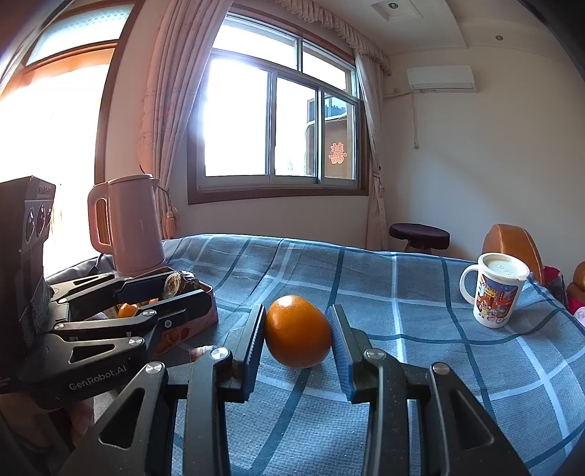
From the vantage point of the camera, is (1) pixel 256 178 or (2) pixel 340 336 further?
(1) pixel 256 178

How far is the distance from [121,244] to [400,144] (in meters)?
2.623

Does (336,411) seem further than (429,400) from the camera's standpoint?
Yes

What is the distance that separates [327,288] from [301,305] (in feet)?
0.889

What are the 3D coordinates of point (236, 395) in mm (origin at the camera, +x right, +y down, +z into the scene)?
(-20, 49, 64)

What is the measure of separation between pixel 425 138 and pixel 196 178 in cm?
224.2

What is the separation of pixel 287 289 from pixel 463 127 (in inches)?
95.65

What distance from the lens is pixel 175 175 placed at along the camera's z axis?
1.036m

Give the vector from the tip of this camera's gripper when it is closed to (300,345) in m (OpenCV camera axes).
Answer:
(0.001, 0.006, -0.032)

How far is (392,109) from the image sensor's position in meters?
2.050

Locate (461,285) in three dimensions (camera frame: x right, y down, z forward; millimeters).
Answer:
(284, 56, 303)

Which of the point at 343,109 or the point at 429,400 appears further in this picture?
the point at 343,109

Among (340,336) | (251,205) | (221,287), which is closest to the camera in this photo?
(340,336)

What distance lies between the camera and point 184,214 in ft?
3.720

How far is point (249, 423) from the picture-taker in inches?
5.70

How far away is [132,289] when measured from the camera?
0.136 m

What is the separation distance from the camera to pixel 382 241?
7.631ft

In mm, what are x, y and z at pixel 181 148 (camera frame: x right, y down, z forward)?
(-621, -568, 1022)

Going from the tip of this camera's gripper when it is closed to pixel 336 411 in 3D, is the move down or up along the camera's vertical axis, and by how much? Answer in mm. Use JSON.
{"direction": "down", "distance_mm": 103}

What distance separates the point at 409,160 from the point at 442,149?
0.420 metres

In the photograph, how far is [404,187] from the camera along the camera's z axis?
222.8 cm

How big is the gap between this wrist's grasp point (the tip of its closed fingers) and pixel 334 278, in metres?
0.269

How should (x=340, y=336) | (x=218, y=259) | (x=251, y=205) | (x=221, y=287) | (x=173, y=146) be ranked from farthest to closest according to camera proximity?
(x=251, y=205) → (x=173, y=146) → (x=218, y=259) → (x=221, y=287) → (x=340, y=336)

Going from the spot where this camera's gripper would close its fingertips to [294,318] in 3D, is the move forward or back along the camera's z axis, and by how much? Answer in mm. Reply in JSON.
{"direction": "back", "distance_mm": 26}

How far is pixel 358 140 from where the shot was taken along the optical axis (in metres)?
2.066

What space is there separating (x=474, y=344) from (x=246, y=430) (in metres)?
0.294

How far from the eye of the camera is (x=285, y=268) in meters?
0.421
